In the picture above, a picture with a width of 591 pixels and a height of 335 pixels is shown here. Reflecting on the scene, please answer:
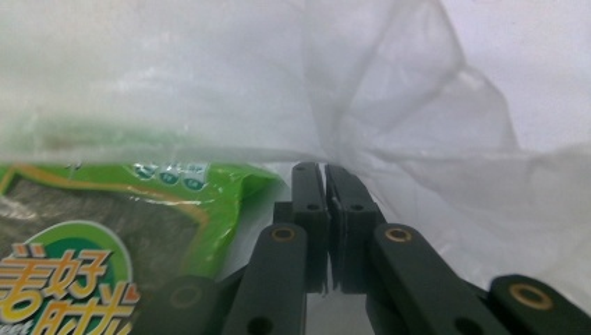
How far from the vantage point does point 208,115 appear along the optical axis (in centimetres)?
14.0

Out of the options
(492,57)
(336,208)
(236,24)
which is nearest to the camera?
(336,208)

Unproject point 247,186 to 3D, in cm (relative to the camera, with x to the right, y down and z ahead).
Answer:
(-1.6, 0.6, 10.1)

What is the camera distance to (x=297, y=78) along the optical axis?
0.499ft

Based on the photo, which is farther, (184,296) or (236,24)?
(236,24)

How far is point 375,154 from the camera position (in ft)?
0.434

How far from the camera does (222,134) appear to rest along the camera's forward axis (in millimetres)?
133

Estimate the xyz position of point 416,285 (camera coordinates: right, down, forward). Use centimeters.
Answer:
(2.2, 2.1, 5.4)

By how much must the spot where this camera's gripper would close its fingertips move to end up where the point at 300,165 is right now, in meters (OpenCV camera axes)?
(-0.007, -0.007, -0.008)

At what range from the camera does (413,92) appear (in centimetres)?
14.2

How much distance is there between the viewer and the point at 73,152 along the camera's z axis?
0.466 ft

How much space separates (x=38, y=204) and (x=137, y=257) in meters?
0.047

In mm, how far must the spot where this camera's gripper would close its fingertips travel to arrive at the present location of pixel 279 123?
40

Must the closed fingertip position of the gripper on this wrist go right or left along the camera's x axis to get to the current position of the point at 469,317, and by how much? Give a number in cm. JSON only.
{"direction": "right", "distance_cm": 1.8}

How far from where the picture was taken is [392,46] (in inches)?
6.06

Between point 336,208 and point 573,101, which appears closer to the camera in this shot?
point 336,208

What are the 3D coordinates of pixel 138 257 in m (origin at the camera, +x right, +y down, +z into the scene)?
(-0.055, 0.032, 0.106)

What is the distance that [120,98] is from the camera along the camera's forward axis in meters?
0.154

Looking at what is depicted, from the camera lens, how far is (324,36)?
0.529 ft

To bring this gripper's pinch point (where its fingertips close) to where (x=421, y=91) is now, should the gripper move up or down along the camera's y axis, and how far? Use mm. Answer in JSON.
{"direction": "up", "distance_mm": 42}

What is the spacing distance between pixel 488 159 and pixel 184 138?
126 millimetres

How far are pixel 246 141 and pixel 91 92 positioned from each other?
0.304 feet

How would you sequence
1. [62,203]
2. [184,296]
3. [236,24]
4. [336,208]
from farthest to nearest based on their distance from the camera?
1. [236,24]
2. [62,203]
3. [336,208]
4. [184,296]

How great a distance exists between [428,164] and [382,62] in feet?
0.193

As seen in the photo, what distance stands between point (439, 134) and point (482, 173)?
2.4 cm

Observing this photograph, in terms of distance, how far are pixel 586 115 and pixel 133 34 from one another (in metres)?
0.223
